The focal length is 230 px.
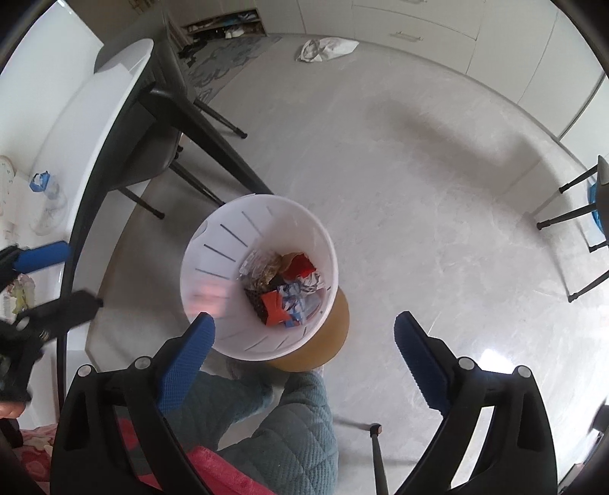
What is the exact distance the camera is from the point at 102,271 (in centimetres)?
106.6

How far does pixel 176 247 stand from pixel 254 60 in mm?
1437

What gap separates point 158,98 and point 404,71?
1.356 metres

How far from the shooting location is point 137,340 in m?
0.958

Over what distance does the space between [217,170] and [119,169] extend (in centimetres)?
71.3

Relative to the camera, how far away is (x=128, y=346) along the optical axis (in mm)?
963

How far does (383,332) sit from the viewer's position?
0.761m

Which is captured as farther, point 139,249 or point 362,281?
point 139,249

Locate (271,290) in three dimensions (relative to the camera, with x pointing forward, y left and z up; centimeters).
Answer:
(52.1, 7.4, -8.9)

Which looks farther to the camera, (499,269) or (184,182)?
(184,182)

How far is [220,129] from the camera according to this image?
44.46 inches

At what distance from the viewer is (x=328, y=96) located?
3.417 ft

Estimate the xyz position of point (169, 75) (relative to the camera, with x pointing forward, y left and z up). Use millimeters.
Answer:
(534, 463, 601)

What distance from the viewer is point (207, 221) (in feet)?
1.227

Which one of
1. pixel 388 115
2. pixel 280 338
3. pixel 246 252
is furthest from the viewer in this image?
pixel 388 115

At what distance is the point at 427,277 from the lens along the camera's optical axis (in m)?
0.768

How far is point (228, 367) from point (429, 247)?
90.6 centimetres
